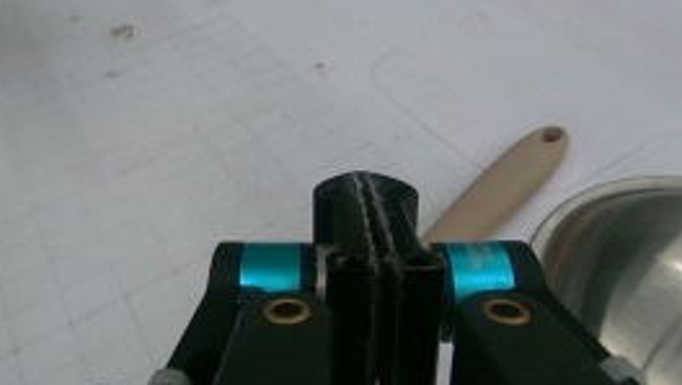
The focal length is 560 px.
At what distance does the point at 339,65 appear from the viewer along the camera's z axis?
352 millimetres

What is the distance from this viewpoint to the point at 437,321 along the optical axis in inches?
2.89

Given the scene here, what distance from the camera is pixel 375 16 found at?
391 millimetres

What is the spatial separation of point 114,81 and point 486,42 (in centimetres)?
23.8

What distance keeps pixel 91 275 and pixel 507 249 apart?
0.712ft

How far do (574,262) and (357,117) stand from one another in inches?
5.38

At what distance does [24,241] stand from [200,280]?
96 mm

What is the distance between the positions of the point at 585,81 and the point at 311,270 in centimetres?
29.5

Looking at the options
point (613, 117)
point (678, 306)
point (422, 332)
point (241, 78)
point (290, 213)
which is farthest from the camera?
point (241, 78)

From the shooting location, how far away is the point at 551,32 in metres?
0.364

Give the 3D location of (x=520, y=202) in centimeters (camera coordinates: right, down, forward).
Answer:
(7.9, 0.5, 25.6)

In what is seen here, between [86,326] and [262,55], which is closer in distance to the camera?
[86,326]

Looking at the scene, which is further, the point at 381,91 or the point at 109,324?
the point at 381,91

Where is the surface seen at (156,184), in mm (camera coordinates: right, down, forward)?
(-96, -4, 285)

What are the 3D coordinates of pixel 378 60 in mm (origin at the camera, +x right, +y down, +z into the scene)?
(23, -82, 354)

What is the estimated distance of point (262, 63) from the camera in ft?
1.176

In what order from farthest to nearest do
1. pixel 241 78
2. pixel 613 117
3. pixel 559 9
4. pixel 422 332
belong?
pixel 559 9 > pixel 241 78 > pixel 613 117 > pixel 422 332

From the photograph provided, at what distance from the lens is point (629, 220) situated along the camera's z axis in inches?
9.81

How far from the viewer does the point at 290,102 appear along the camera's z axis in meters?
0.329

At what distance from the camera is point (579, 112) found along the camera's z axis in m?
0.309

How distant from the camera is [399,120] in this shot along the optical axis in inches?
12.24

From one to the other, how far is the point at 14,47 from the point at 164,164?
19.6cm

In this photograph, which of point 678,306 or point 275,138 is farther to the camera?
point 275,138
